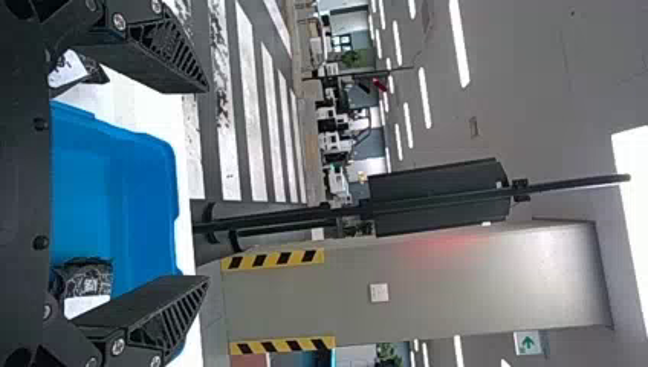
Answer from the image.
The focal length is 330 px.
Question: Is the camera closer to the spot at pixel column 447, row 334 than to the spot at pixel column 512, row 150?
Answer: Yep.

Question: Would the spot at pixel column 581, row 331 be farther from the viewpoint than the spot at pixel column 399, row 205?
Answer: Yep.

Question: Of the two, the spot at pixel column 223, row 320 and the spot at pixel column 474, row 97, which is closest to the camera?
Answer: spot at pixel column 223, row 320

